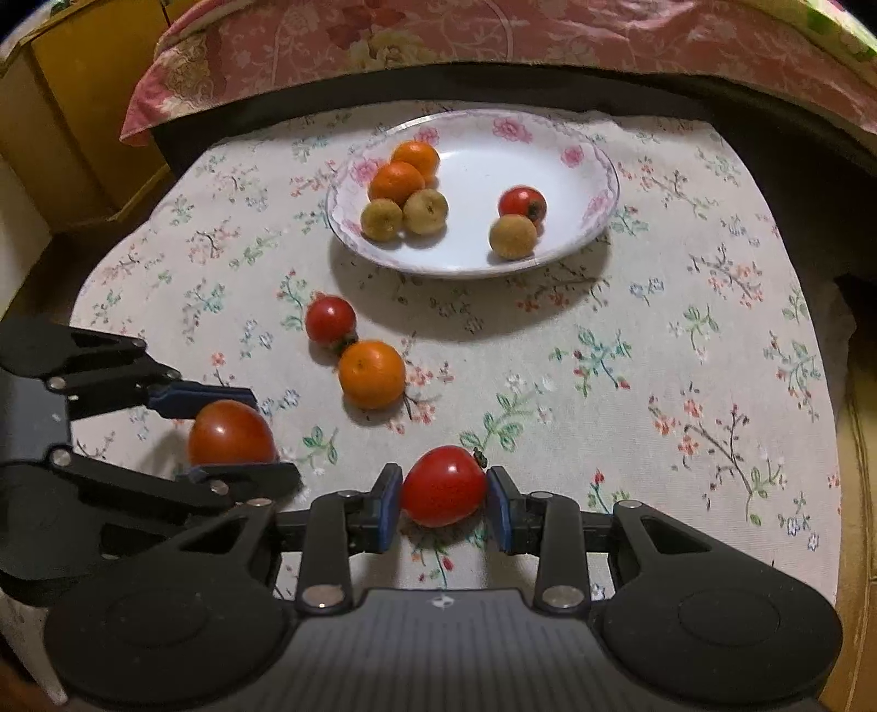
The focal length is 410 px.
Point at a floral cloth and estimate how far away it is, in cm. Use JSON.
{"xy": [653, 367], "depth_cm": 18.5}
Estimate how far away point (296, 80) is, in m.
0.317
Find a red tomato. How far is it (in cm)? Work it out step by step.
Pixel: (445, 485)
Opposite edges: (407, 512), (477, 463)
Apparent span = √((477 - 407)² + (512 - 463)²) = 85 px
Actual span ≈ 3.0 cm
Distance from the camera = focal length · actual span / apparent span = 410 · 3.0 / 85 = 14.5 cm
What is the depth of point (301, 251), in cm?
25.9
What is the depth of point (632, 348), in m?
0.192
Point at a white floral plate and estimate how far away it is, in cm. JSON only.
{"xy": [491, 151], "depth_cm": 27.1}
